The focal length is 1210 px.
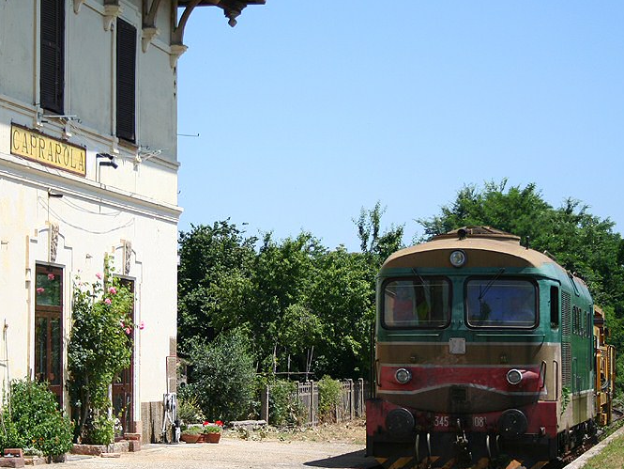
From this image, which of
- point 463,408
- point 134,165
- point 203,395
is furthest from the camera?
point 203,395

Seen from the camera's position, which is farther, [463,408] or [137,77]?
[137,77]

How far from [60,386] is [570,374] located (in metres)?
7.99

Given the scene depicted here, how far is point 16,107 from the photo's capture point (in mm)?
17637

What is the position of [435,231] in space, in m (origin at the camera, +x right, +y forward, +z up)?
(7.37, 72.20, 0.16)

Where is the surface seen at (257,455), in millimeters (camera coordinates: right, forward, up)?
(-908, 20039, -3681)

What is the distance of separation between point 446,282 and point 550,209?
56.2 metres

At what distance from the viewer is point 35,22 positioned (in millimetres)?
18201

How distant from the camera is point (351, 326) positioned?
3638 centimetres

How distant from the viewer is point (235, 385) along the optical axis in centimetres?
2736

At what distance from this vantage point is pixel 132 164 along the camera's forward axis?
2174cm

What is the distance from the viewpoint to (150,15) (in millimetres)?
22302

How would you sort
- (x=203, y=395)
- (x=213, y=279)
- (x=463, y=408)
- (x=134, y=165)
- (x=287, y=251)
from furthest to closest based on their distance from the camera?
(x=213, y=279), (x=287, y=251), (x=203, y=395), (x=134, y=165), (x=463, y=408)

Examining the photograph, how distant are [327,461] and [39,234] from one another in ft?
18.9

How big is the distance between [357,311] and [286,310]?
250 centimetres

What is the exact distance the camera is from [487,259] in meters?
17.3

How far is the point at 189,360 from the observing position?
28058 mm

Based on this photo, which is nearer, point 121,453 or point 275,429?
point 121,453

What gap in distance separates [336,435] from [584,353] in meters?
8.07

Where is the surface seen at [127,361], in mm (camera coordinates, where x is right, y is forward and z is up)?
(-3048, 19745, -2089)

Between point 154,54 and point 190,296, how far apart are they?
2015cm

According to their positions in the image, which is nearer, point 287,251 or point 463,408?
point 463,408

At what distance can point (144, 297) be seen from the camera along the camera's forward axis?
22170 millimetres
